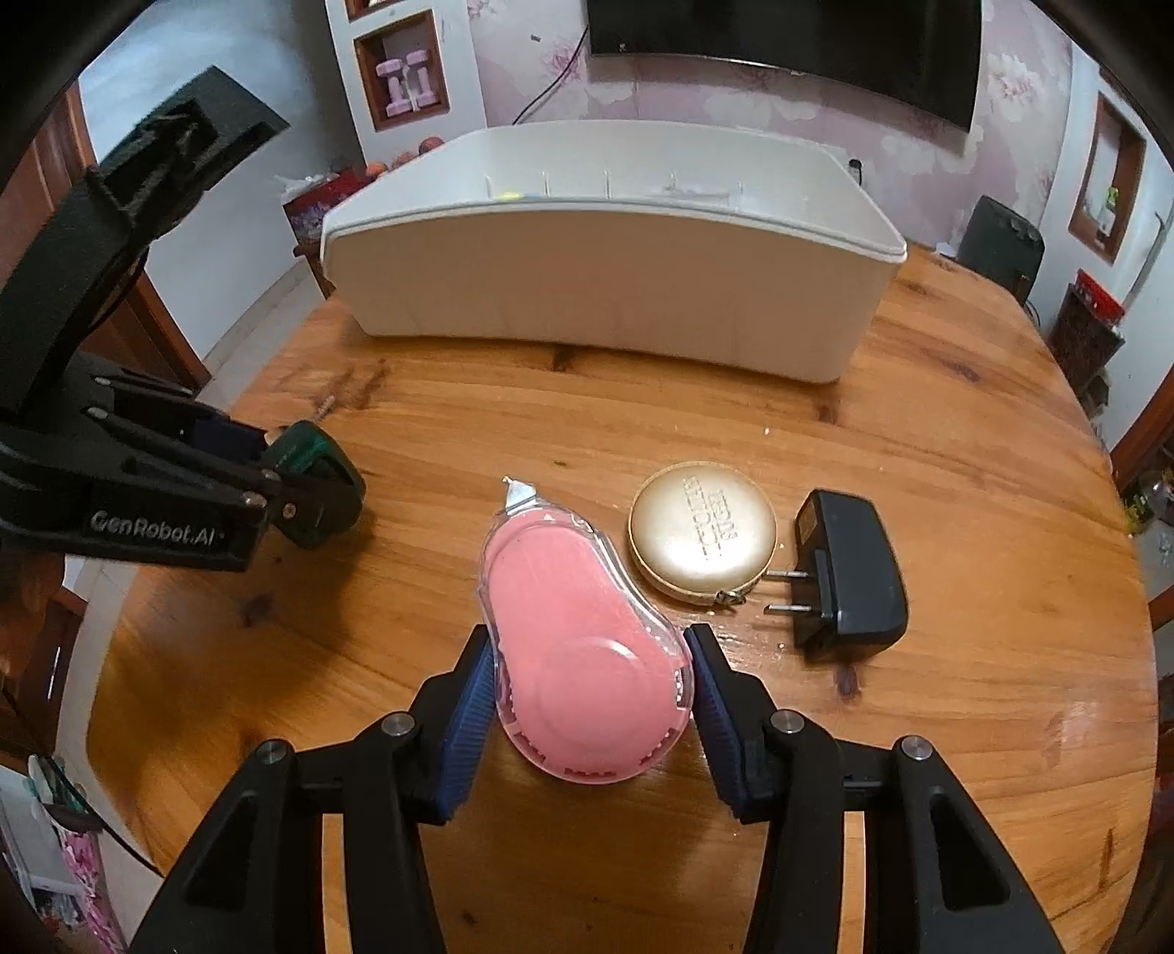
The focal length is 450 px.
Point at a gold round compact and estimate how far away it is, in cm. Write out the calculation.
Position in the image: (703, 528)
Endpoints: (631, 510), (773, 555)
Apparent size = sqrt((773 - 631)^2 + (555 - 510)^2) = 149 px
Real size ≈ 5.0 cm
Distance = focal length * real size / apparent size = 450 * 5.0 / 149 = 15.1 cm
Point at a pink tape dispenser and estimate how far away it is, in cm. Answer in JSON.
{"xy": [593, 671], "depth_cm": 9.8}
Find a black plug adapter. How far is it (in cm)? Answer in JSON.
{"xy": [850, 607], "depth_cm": 11.7}
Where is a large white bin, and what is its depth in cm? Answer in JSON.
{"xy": [727, 246], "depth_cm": 14.6}
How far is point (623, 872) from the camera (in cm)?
10.3
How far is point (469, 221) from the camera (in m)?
0.158
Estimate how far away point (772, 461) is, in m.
0.176
